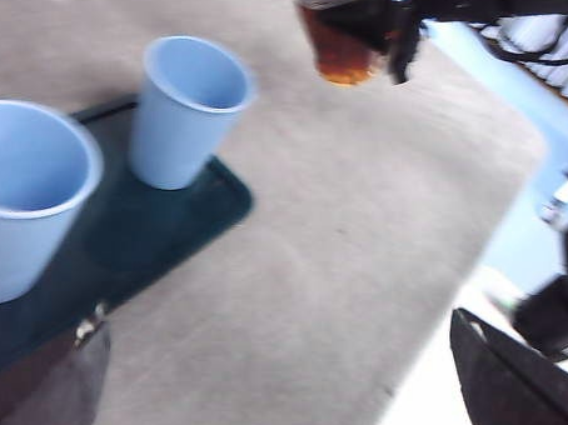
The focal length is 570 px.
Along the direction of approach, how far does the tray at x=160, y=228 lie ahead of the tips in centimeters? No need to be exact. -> 31
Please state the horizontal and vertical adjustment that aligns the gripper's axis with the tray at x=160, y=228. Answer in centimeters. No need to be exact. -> left: 10, down: 12
